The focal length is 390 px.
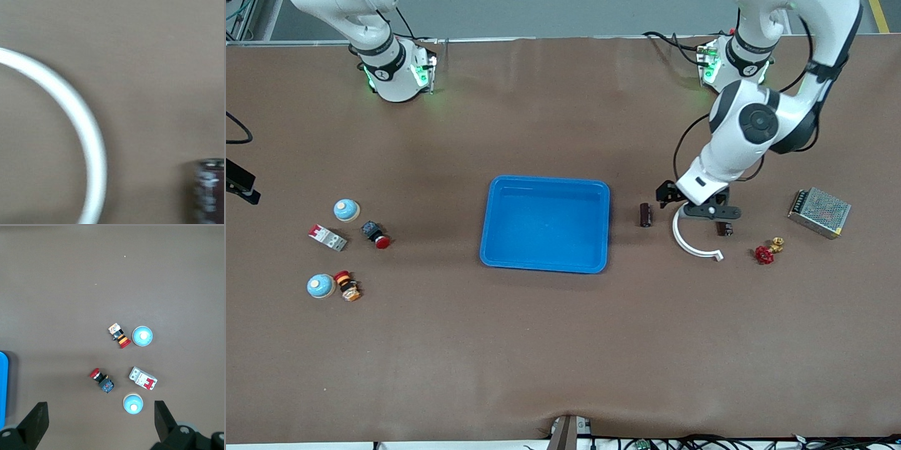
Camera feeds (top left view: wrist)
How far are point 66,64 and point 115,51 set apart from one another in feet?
0.108

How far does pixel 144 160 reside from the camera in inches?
10.51

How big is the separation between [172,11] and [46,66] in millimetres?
91

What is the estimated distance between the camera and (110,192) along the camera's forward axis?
0.885 feet

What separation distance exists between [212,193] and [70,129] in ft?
0.338

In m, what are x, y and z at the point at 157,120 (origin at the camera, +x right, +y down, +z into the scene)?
(0.032, 0.006, 0.264)

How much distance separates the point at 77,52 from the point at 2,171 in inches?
3.70

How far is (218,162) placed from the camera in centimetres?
25.4

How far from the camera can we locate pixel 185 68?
259 millimetres

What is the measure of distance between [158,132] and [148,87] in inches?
1.27

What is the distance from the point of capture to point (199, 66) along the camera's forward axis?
259 mm

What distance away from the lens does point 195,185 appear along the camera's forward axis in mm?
268

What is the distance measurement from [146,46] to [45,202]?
126 millimetres

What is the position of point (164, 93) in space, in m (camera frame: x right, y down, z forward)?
(0.036, -0.013, 0.261)

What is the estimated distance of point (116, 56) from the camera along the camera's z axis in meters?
0.260

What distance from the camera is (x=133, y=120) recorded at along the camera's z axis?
0.264 metres

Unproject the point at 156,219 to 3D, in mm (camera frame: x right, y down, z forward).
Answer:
(32, 76, 271)

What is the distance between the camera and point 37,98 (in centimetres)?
26.4
